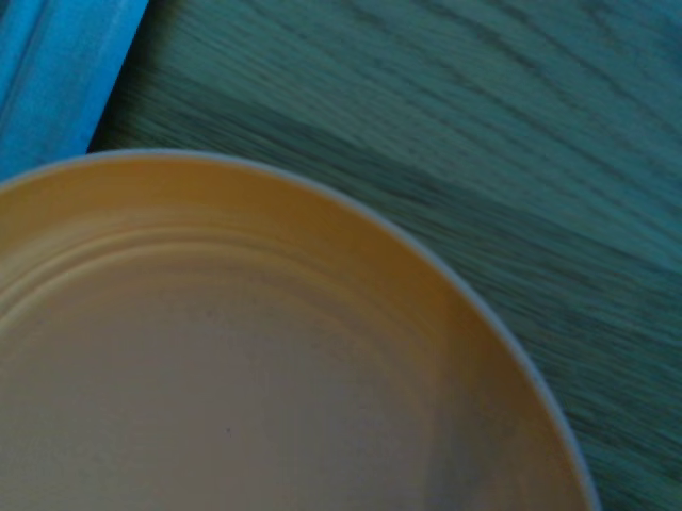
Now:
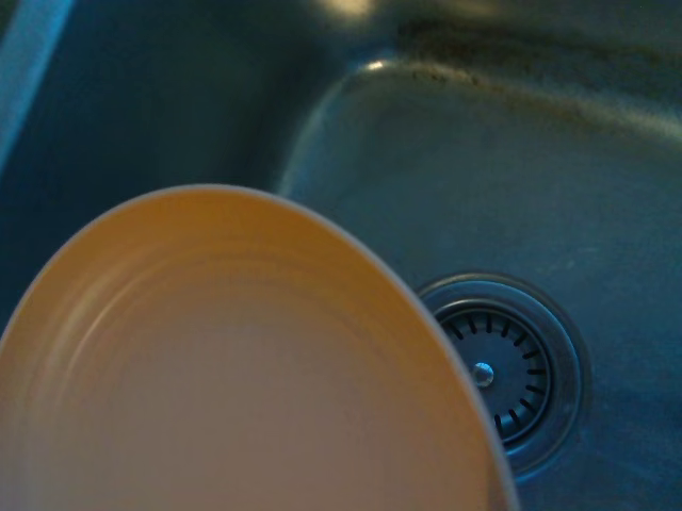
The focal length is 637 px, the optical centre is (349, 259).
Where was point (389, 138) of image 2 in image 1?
out of view
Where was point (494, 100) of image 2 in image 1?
out of view
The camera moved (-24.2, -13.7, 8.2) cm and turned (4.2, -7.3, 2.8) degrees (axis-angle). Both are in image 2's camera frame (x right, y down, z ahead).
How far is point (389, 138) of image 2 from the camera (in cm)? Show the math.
Match in image 1: out of view, so can't triangulate
Depth by eye ≈ 37.9 cm
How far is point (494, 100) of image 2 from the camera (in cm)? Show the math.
Match in image 1: out of view, so can't triangulate
Depth by eye ≈ 35.7 cm
